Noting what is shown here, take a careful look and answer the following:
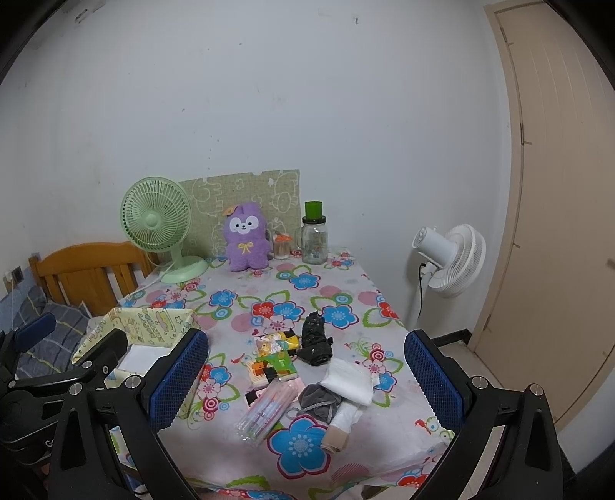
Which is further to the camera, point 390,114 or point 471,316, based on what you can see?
point 471,316

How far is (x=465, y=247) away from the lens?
2.211 feet

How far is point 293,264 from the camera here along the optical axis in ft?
2.402

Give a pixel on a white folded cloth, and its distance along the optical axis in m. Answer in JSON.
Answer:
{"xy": [348, 385], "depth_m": 0.260}

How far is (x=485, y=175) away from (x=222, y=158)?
1.113 m

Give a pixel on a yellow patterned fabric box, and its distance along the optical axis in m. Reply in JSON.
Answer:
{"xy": [150, 327], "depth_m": 0.356}

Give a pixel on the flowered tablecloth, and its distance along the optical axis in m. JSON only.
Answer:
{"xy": [308, 446], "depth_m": 0.233}

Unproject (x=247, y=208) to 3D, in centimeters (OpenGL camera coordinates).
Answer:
(-18.7, 17.7, -73.4)

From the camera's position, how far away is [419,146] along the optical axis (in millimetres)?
739

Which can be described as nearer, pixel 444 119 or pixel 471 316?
pixel 444 119

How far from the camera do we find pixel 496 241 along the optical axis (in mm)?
959

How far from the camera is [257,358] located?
352mm

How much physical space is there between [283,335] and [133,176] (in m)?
0.767

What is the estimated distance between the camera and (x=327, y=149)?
71.8cm

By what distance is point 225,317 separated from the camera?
494 millimetres

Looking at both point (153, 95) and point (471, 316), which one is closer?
point (153, 95)

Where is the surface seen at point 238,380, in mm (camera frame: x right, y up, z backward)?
(-108, -186, -336)

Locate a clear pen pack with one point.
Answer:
[265,410]

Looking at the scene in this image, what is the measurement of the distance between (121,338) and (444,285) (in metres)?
0.852

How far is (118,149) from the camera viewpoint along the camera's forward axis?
586mm

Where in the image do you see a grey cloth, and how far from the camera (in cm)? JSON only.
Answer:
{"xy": [319, 400], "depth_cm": 27.1}

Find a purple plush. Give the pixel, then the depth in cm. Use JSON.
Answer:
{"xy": [246, 239], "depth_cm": 68.8}

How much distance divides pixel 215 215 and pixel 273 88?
1.561 feet
